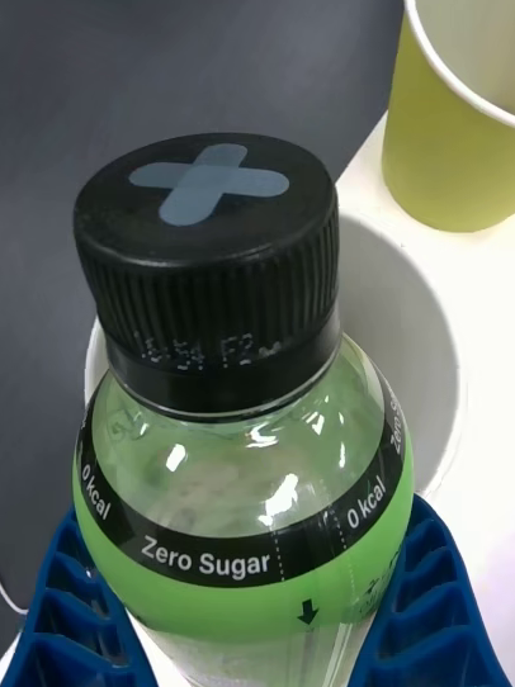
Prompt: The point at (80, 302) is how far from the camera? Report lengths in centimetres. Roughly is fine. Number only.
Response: 130

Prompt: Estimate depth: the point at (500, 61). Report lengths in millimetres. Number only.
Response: 456

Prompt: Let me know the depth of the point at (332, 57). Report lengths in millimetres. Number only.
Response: 1347

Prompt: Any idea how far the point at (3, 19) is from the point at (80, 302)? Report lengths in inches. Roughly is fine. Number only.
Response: 35

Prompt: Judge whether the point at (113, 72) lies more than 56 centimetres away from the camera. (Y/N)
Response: Y.

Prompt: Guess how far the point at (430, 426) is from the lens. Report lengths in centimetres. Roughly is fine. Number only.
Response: 28

